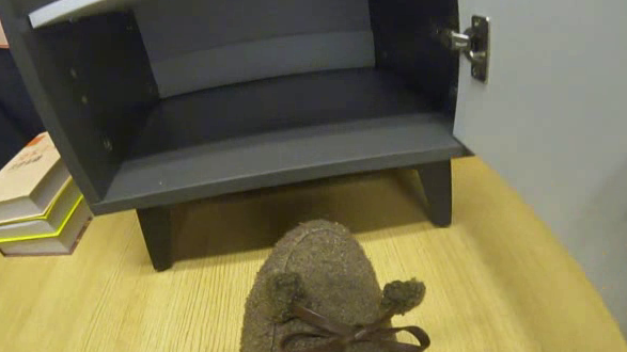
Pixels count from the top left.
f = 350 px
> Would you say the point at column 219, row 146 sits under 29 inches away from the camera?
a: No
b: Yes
b
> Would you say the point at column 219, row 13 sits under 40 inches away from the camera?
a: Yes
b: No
a
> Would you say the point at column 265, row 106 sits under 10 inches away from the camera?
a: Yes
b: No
b
